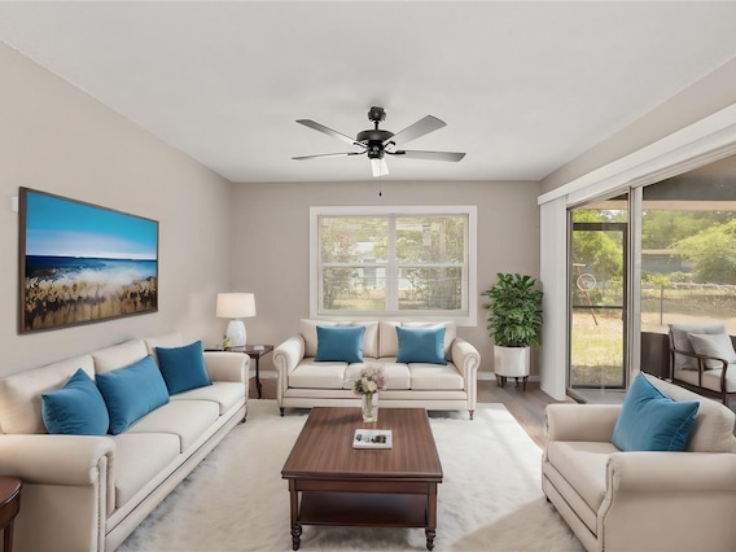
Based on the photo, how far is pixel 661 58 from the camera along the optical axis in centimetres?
260

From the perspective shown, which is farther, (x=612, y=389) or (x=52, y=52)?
(x=612, y=389)

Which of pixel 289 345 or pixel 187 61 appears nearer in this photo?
pixel 187 61

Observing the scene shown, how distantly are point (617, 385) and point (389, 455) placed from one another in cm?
276

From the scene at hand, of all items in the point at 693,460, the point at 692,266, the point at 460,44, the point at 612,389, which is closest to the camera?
the point at 693,460

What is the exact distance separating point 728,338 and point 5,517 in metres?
3.91

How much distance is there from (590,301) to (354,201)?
3.13 m

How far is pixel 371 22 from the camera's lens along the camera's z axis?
2.26 metres

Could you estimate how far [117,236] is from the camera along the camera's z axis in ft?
11.7

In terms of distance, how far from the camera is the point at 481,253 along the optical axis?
19.8 feet

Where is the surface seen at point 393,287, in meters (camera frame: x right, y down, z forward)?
(0.35, 0.15, 6.21)

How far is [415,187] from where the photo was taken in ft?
19.9

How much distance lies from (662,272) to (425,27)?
2584 millimetres

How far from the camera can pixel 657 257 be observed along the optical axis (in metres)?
3.51

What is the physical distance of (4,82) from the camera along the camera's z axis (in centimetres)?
253

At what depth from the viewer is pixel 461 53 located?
257 centimetres

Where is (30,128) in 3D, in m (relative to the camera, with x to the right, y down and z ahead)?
(-1.99, -0.87, 2.72)

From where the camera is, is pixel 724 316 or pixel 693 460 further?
pixel 724 316

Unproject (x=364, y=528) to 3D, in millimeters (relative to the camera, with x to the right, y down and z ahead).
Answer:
(-18, 1414, 2563)

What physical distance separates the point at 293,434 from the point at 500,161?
3527mm

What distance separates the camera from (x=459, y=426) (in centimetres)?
424

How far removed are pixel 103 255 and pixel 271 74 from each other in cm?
186

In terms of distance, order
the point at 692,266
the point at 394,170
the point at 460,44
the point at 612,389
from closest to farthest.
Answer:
the point at 460,44, the point at 692,266, the point at 612,389, the point at 394,170
